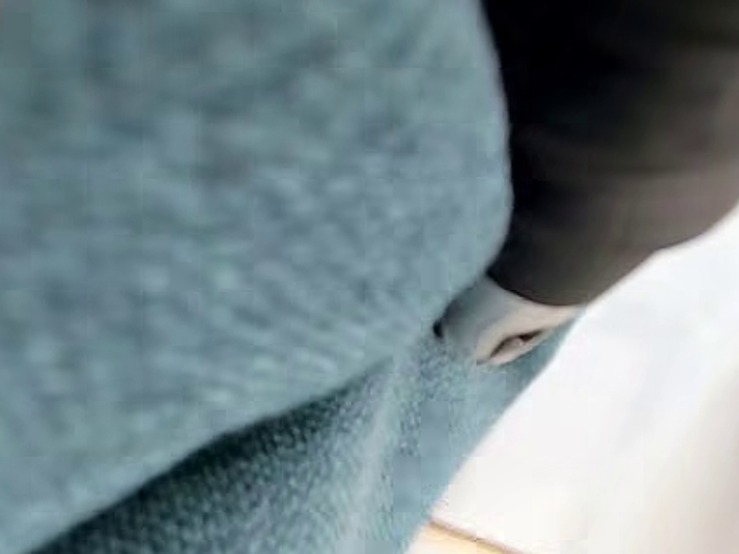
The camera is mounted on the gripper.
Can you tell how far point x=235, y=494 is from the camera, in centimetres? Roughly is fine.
About 7 cm.

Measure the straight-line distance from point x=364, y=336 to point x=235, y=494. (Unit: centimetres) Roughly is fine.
It's about 3 cm.

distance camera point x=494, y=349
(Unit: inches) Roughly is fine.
Close to 4 in.

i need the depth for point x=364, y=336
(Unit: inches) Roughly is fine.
The camera is 3 in from point x=364, y=336.

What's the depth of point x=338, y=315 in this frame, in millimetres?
69 mm.

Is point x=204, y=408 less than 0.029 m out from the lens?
No.

